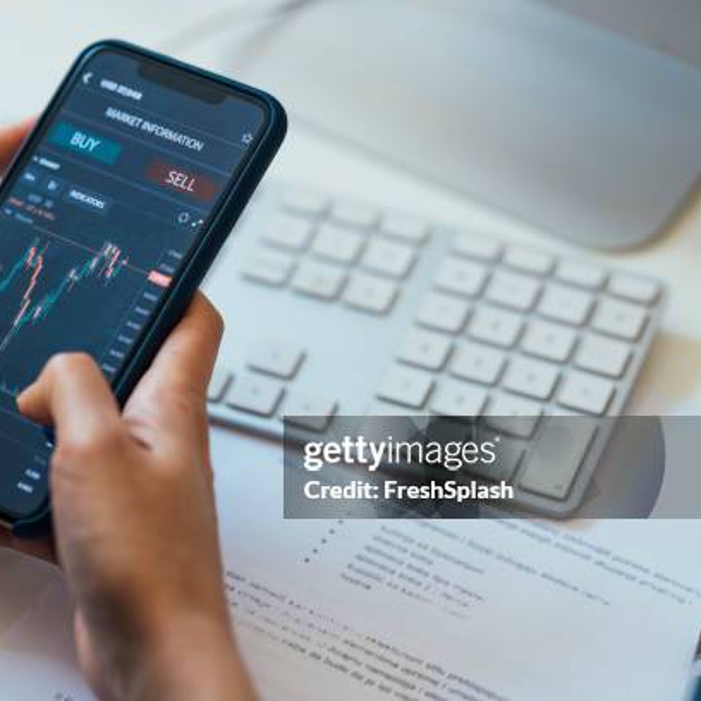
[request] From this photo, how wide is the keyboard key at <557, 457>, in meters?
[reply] 0.016 m
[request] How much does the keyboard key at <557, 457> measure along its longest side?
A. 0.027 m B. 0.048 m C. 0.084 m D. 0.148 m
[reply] A.
